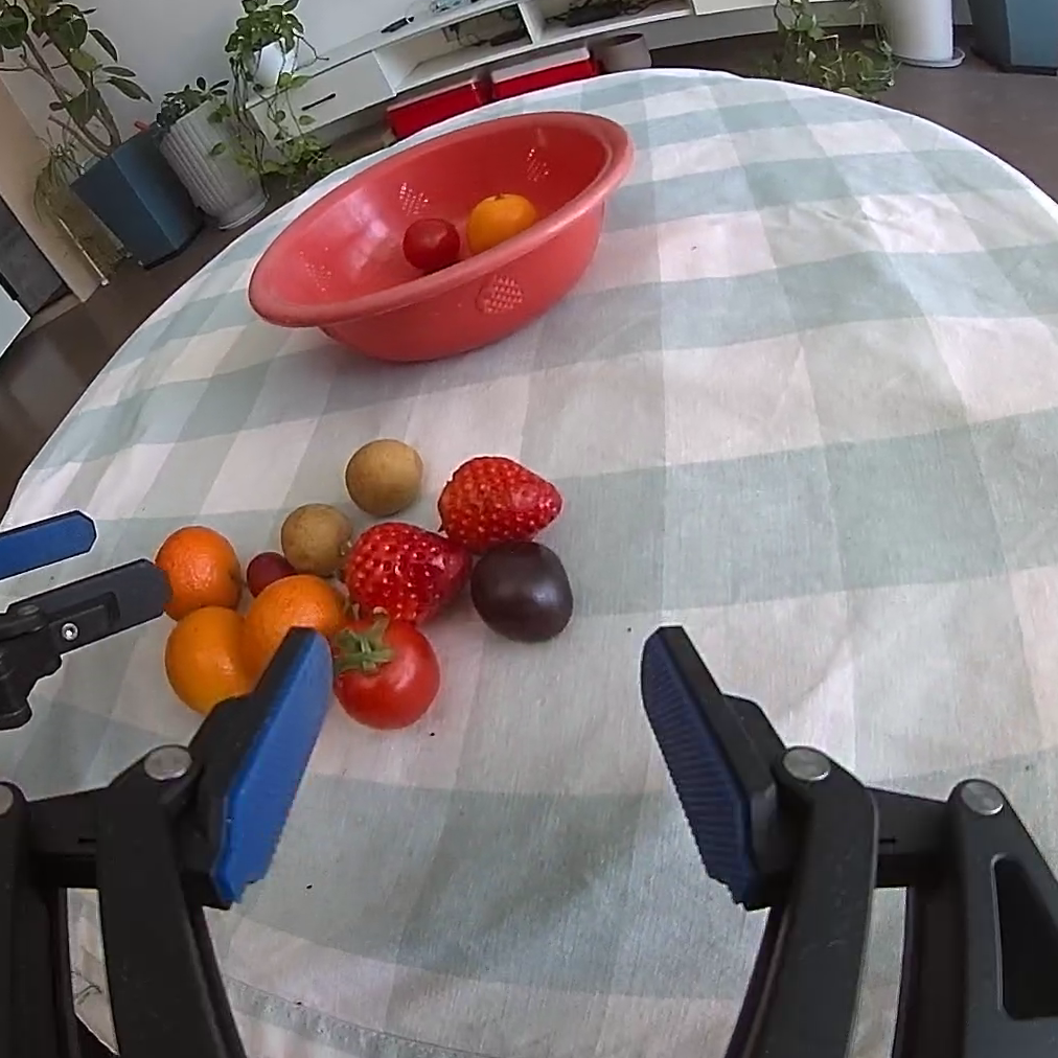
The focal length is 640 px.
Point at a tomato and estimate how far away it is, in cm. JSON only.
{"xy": [386, 670], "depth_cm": 16.3}
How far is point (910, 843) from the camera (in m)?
0.060
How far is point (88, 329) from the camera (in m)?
2.319
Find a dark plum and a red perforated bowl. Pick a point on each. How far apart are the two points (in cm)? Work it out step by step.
Dark plum: pixel (521, 593), depth ≈ 17.2 cm
Red perforated bowl: pixel (376, 314), depth ≈ 22.7 cm
Difference across the image ≈ 10.4 cm
Depth difference = 22.7 - 17.2 = 5.5 cm
Total distance = √(difference across the image² + depth difference²) = √(10.4² + 5.5²) = 11.8 cm
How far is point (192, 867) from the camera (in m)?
0.061
